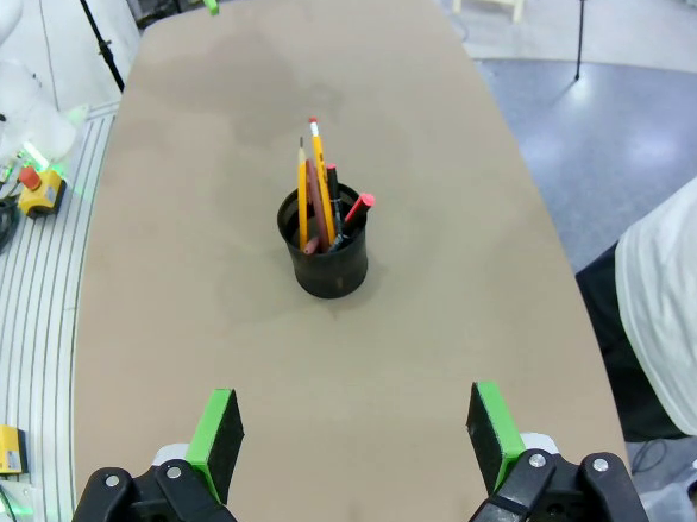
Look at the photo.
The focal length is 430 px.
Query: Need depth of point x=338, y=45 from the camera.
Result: It's about 679 millimeters away.
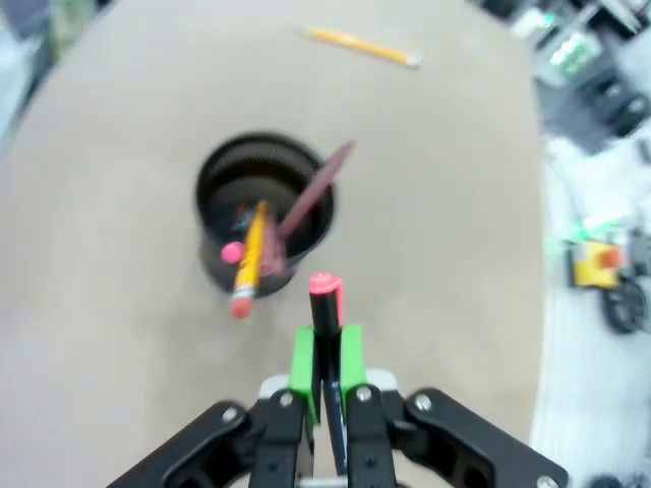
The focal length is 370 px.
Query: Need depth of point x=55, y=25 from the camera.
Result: It's about 972 millimeters away.
